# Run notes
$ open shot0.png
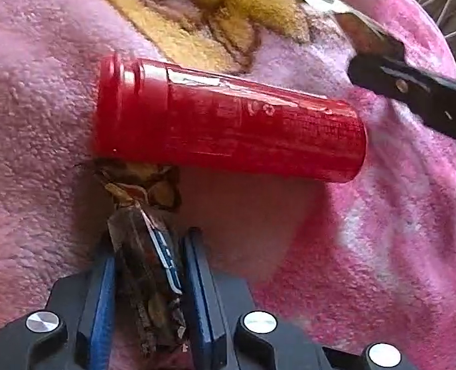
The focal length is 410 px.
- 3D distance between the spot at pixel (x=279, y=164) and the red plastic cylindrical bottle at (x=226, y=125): 2 centimeters
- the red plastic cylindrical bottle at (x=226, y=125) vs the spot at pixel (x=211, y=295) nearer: the spot at pixel (x=211, y=295)
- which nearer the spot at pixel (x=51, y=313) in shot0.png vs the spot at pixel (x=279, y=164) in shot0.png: the spot at pixel (x=51, y=313) in shot0.png
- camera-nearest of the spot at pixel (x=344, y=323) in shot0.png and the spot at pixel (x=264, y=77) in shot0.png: the spot at pixel (x=344, y=323) in shot0.png
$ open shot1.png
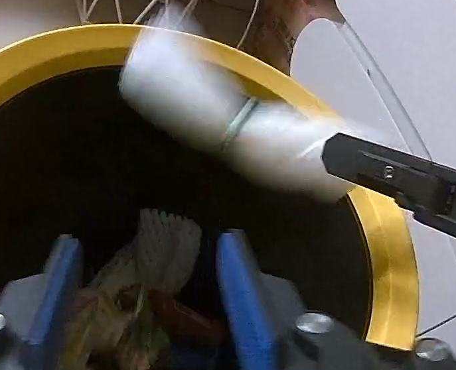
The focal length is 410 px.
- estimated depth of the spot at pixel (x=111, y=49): 24 centimeters
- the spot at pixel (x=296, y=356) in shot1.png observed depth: 8 centimeters
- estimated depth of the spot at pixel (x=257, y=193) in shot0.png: 14 centimeters
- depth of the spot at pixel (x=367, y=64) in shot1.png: 61 centimeters
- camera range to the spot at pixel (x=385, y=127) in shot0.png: 21 centimeters
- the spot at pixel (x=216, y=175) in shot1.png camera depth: 32 centimeters
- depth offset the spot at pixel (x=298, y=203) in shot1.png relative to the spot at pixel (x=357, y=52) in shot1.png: -34 centimeters
